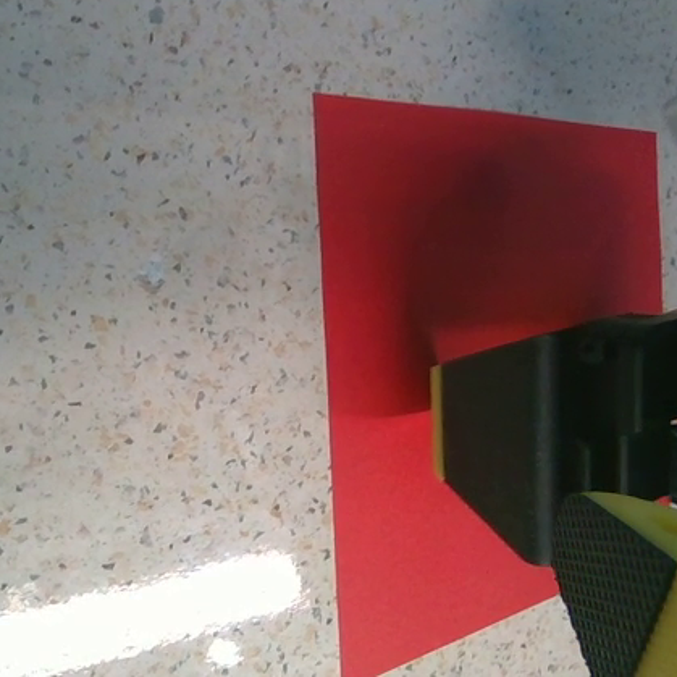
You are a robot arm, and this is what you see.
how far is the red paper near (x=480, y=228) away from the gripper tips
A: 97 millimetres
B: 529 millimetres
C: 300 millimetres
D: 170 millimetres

D

